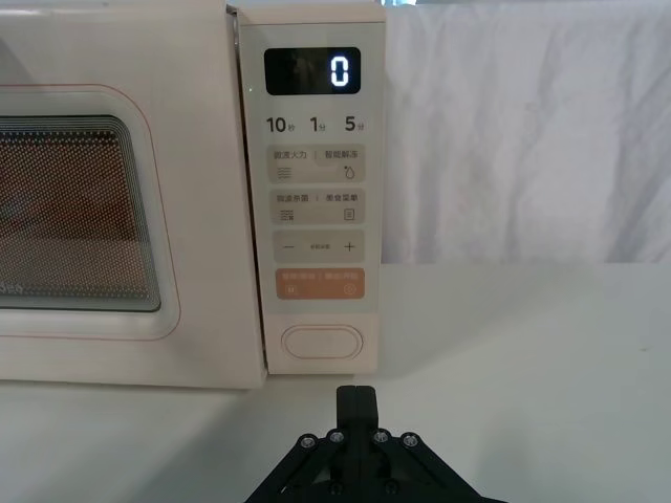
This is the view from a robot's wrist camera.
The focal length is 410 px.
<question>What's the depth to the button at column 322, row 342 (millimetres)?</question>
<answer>290mm</answer>
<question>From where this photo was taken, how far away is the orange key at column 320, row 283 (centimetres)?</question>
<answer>27.2cm</answer>
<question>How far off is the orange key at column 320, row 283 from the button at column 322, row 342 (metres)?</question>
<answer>0.046m</answer>
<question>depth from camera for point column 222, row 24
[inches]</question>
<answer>8.5in</answer>
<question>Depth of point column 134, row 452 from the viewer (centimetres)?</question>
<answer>25.6cm</answer>
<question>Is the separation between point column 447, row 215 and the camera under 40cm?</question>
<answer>No</answer>
